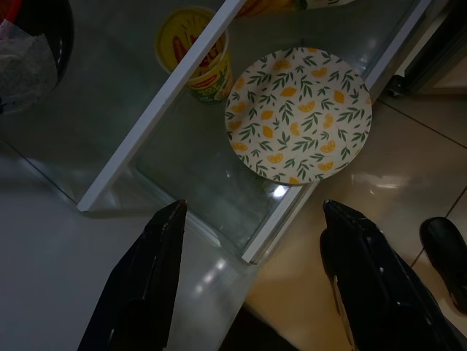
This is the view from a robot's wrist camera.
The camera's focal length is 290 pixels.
(1) the flowered plate broader than 19 cm
Write 1 for yes and 0 for no.
Solution: 0
(2) Estimate depth: the yellow-lidded cup.
Solution: 28.7 cm
